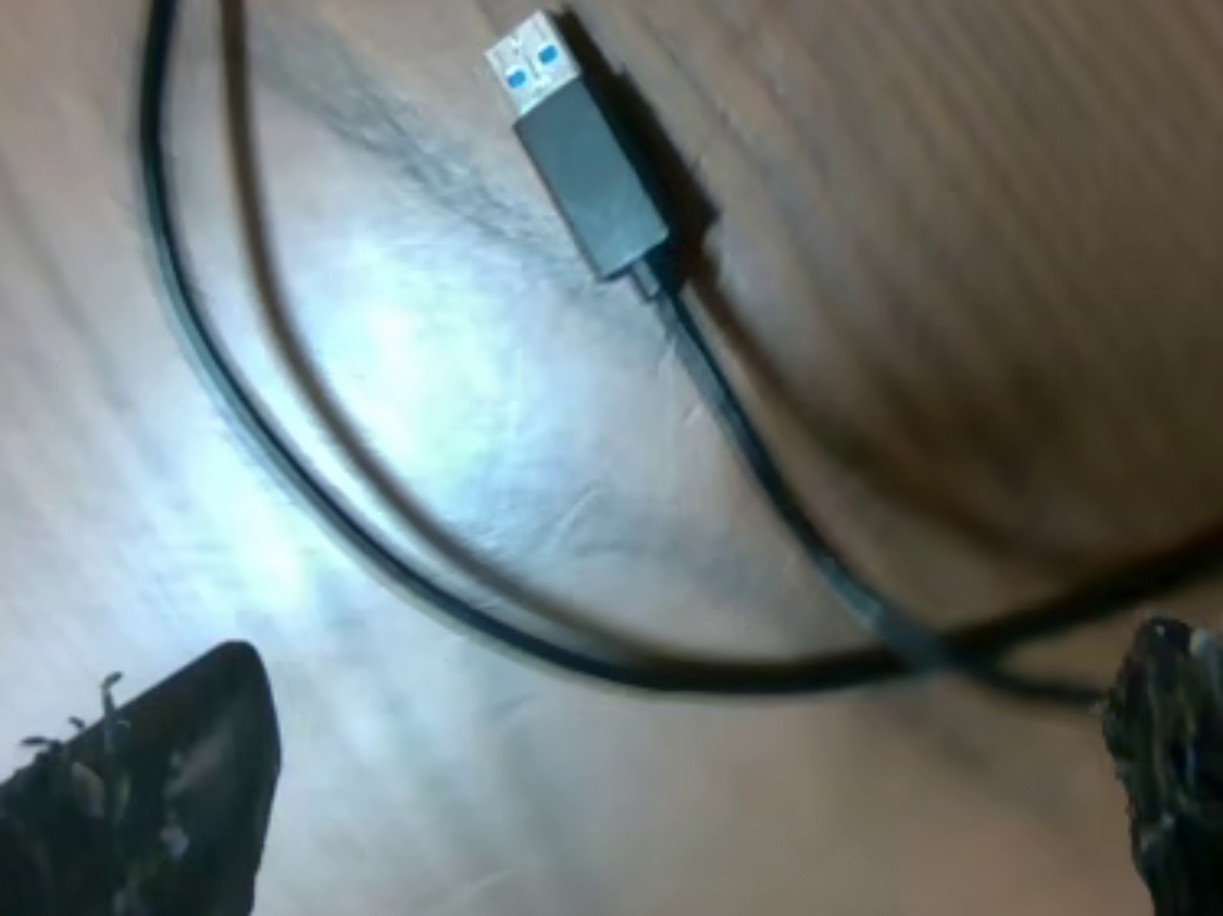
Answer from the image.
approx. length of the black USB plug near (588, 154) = 0.044 m
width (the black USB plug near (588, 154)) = 0.014 m
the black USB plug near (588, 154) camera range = 0.152 m
